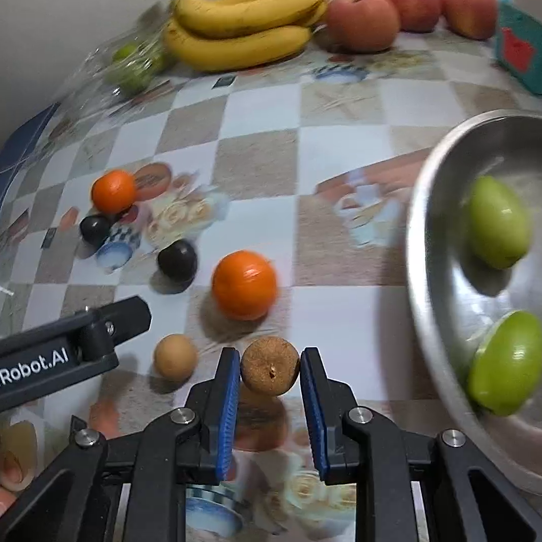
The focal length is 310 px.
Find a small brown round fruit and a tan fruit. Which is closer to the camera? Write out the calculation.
Small brown round fruit: pixel (270, 371), depth ≈ 12.2 cm
Tan fruit: pixel (175, 356), depth ≈ 16.1 cm
Depths: 12.2 < 16.1
Closer: small brown round fruit
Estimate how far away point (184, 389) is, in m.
0.176
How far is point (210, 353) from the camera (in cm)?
18.0
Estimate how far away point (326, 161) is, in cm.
20.0
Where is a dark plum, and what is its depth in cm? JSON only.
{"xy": [176, 258], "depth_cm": 18.5}
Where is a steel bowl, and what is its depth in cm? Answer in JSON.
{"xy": [420, 232], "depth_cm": 13.6}
